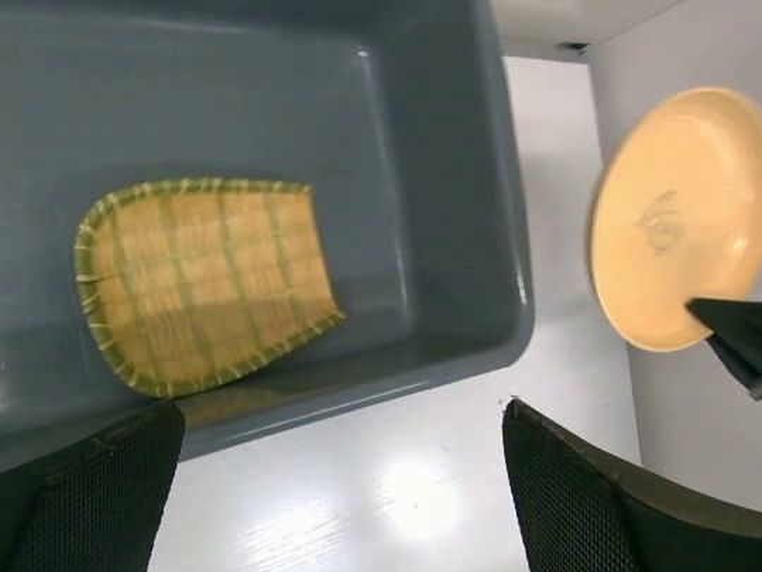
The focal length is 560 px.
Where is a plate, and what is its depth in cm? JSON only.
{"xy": [689, 204], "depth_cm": 44.7}
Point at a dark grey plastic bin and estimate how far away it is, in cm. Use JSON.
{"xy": [48, 105], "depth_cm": 42.1}
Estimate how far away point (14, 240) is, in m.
0.408
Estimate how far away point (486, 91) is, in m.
0.489
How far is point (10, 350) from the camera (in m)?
0.405
